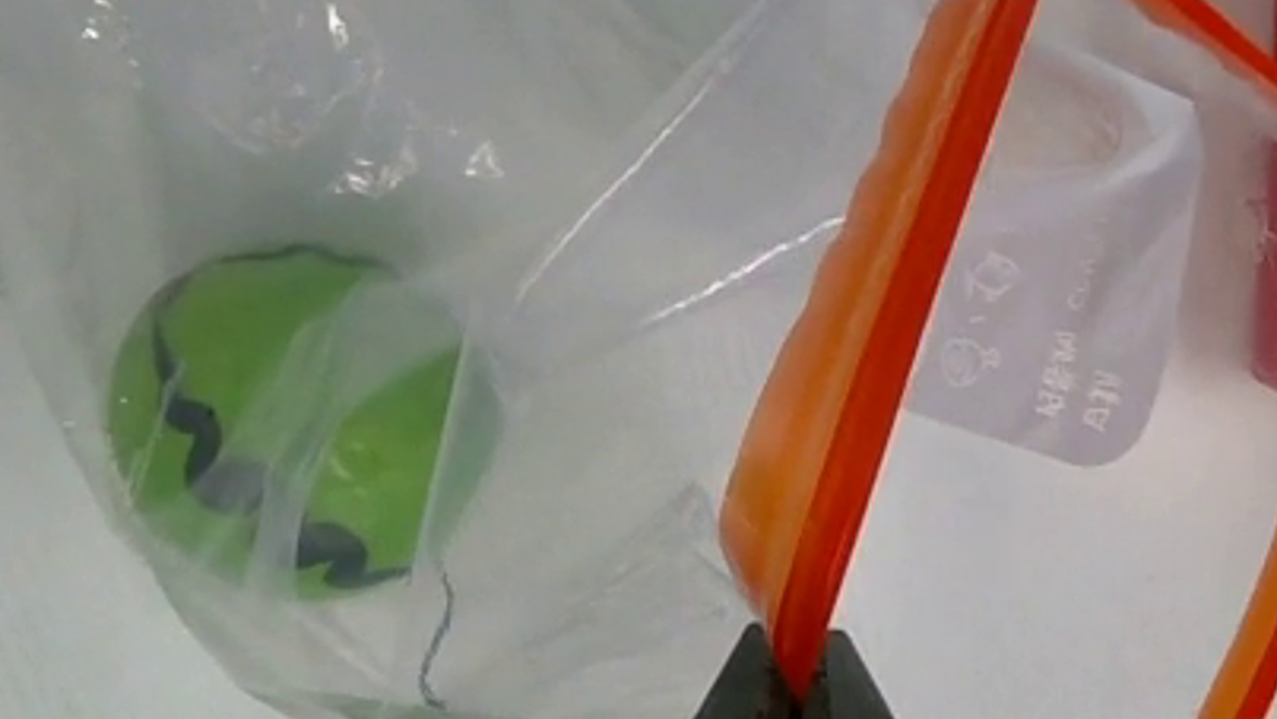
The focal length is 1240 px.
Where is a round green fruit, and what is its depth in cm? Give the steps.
Pixel: (286, 381)
Opposite edges: (209, 562), (385, 269)
Apparent span = √((385 - 209)² + (562 - 269)²) = 342 px
Real span ≈ 8.5 cm
Distance from the camera = focal length × real span / apparent span = 1240 × 8.5 / 342 = 30.8 cm
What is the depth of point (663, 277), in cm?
34.0
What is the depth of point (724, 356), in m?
0.35
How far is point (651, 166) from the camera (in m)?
0.34
